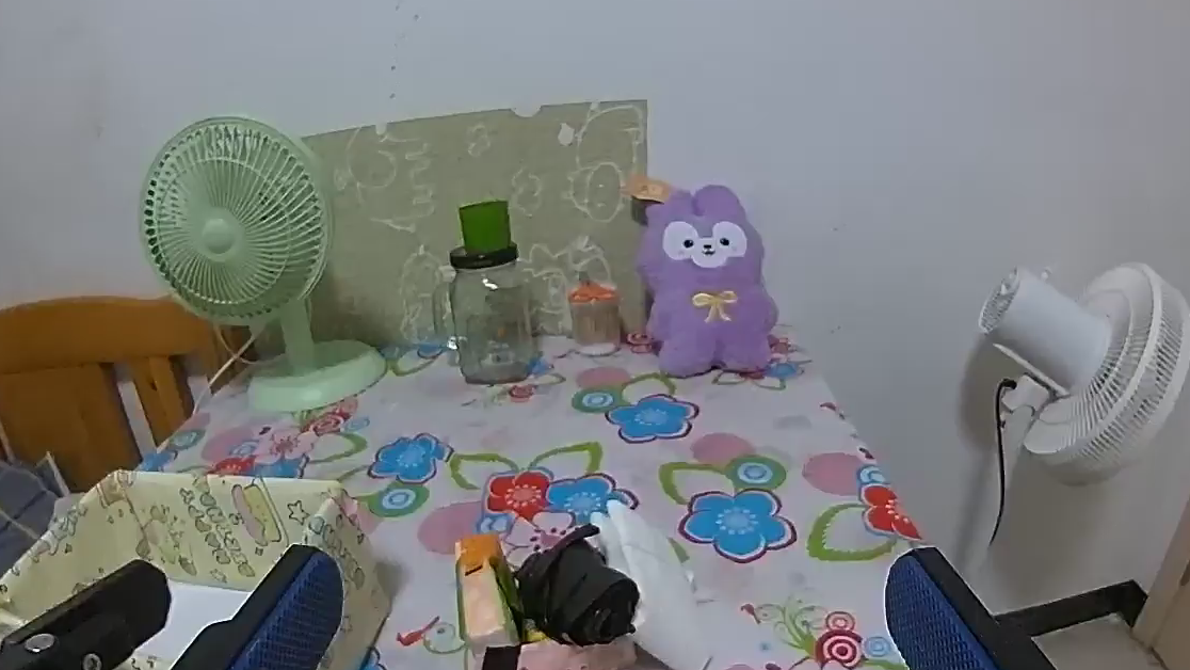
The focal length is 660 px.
Input: Should a centred tool travel away from or towards the right side of the frame to grab the white fan at x=1106, y=363?
Output: towards
Input: If I tell you to grab whichever is farther left in the image, which do you take, the mint-green fan at x=235, y=219 or the white fan at x=1106, y=363?
Output: the mint-green fan
Input: If a reach ended at the mint-green fan at x=235, y=219 instead of the purple plush, which way must the arm go to fix it, right or left?
Output: right
Input: If the gripper ignored the item closer to the image's top edge, which of the white fan at x=1106, y=363 or the mint-green fan at x=235, y=219 would it pick?
Output: the white fan
